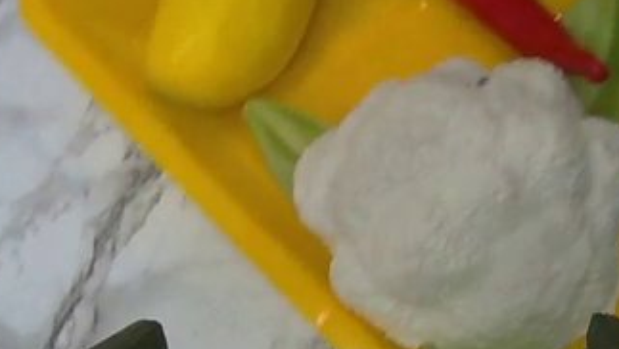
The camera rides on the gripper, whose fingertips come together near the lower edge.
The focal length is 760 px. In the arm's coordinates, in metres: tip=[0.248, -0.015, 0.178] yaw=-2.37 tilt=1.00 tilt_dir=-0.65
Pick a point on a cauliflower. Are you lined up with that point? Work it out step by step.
Cauliflower: pixel (466, 194)
Spot straight below the gripper: (454, 332)
Gap right in the image: about 0.007 m
Gap up in the image: about 0.042 m
Image right, in the arm's axes = (cos(yaw), sin(yaw)) = (cos(-2.37), sin(-2.37)) = (-0.717, -0.697)
Image up, in the arm's axes = (-sin(yaw), cos(yaw)) = (0.697, -0.717)
Move = gap right * image right + gap up * image up = 0.007 * (-0.717, -0.697) + 0.042 * (0.697, -0.717) = (0.024, -0.035) m
New position = tip + move = (0.248, -0.015) + (0.024, -0.035) = (0.272, -0.050) m
Length of the move = sqrt(0.024^2 + (-0.035)^2) = 0.042 m
Lined up (within 0.02 m)? 0.042 >= 0.02, so no
